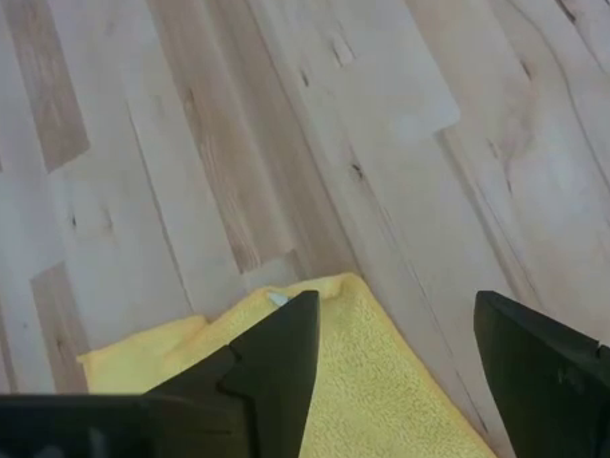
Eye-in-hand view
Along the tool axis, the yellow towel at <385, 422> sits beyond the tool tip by 10.4 cm.
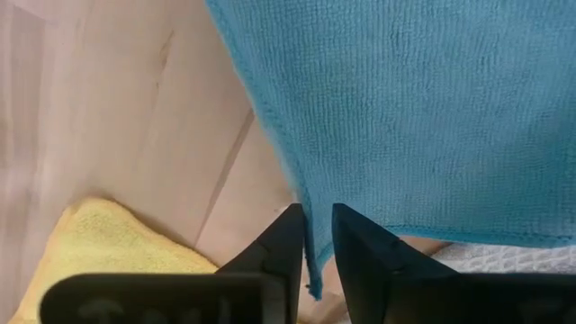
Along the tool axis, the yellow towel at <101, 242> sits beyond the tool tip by 4.3 cm.
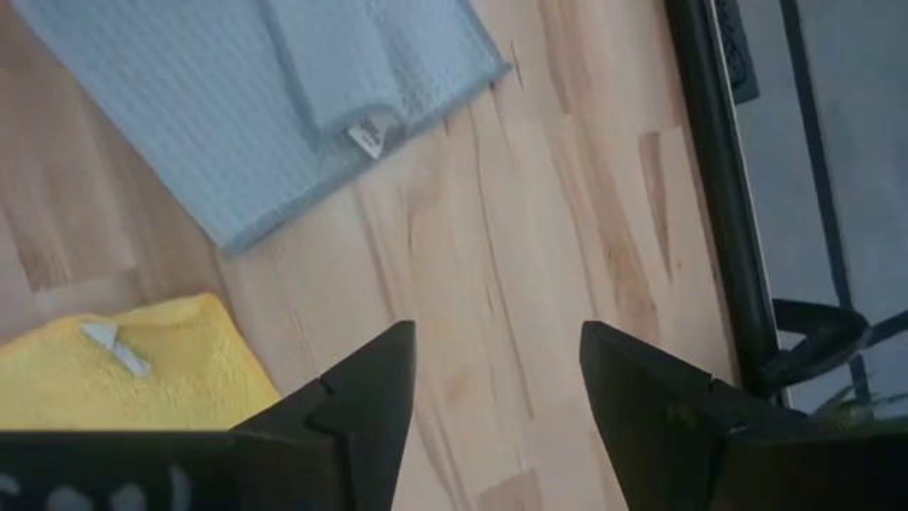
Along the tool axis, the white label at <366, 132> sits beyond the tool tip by 17.3 cm.
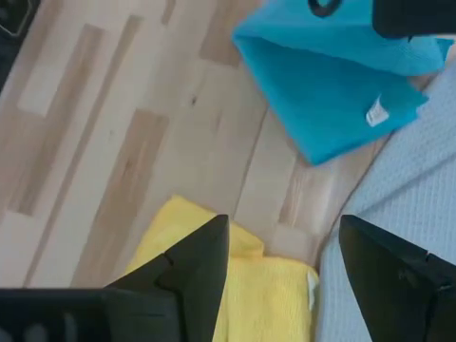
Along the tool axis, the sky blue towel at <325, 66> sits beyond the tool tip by 25.5 cm.
